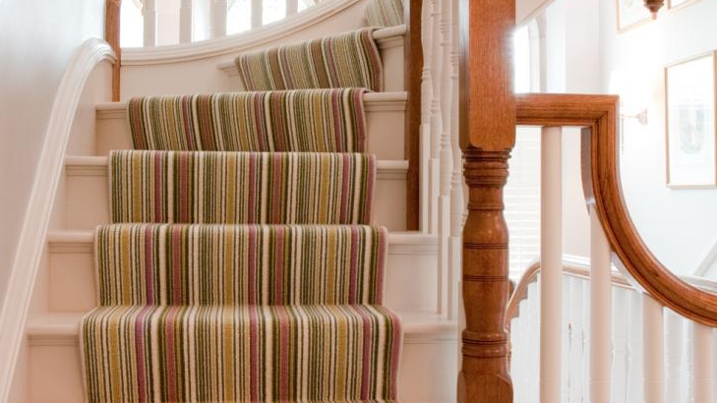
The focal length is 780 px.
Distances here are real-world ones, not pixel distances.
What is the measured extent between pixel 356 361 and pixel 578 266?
0.75 m

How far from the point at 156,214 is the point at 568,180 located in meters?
4.67

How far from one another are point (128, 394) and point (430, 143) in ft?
2.87

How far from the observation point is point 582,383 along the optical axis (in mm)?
2099

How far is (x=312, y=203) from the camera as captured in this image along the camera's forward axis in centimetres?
197

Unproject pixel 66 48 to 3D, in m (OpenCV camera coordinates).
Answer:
(-0.77, -0.40, 2.07)

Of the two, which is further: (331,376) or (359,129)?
(359,129)

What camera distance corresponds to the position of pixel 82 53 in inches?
87.6

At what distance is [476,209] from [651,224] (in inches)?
172

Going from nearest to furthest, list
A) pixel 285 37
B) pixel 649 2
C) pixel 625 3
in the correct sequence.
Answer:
pixel 649 2 → pixel 285 37 → pixel 625 3

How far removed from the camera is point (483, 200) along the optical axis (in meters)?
1.36

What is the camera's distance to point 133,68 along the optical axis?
2.93 meters

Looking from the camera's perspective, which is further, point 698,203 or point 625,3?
point 625,3

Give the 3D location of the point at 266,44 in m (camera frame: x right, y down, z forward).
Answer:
(-0.37, -0.62, 3.10)

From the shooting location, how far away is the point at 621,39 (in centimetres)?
575

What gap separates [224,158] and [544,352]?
0.97m

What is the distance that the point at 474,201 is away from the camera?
1.36 m

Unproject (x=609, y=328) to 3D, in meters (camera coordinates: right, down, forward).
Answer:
(0.43, 0.22, 1.33)

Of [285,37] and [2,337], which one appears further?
[285,37]

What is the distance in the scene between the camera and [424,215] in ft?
6.19

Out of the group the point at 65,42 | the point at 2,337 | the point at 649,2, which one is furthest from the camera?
the point at 65,42

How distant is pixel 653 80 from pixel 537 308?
3.57 meters

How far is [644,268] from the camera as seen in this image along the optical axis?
132 cm
